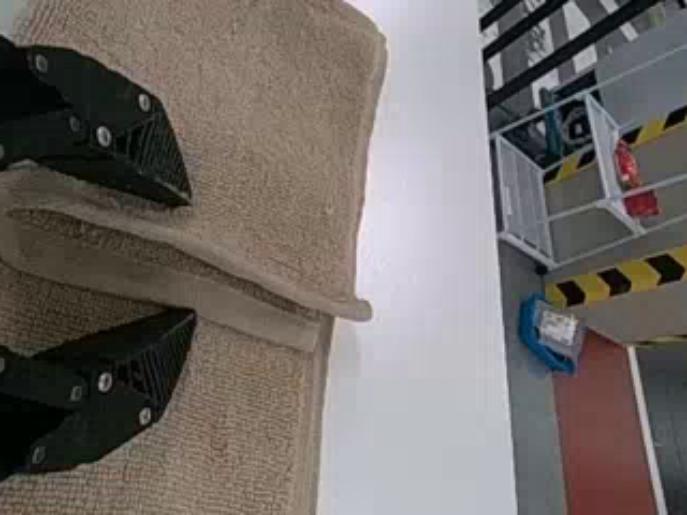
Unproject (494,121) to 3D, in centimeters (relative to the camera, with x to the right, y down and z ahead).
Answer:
(74.3, -66.9, 226.0)

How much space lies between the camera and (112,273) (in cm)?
20.1

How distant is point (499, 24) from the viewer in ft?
9.182

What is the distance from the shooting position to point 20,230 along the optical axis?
0.606 feet

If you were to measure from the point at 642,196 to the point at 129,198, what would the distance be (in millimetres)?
1943

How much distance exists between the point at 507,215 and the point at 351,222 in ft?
6.001

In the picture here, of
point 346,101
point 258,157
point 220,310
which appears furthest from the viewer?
point 346,101

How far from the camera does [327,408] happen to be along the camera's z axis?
0.788ft

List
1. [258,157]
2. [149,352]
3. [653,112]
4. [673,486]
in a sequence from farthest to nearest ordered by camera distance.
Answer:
[673,486], [653,112], [258,157], [149,352]

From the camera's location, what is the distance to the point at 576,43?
1.810 metres

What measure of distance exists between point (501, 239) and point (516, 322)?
36.5 centimetres

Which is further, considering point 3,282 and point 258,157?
point 258,157

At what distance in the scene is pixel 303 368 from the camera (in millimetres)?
235

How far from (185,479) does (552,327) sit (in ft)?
6.233

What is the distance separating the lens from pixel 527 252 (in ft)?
6.489

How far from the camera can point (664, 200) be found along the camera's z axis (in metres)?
1.774

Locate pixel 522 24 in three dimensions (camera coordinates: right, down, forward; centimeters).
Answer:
(78.5, -102.0, 200.3)

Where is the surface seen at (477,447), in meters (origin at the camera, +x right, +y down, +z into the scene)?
(0.086, 0.121, 0.295)

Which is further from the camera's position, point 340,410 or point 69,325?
point 340,410

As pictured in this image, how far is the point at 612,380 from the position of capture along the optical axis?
2.285 meters

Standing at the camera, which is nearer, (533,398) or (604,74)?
(533,398)

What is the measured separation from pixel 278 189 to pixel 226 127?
0.043 metres

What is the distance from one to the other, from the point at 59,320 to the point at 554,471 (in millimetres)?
1947
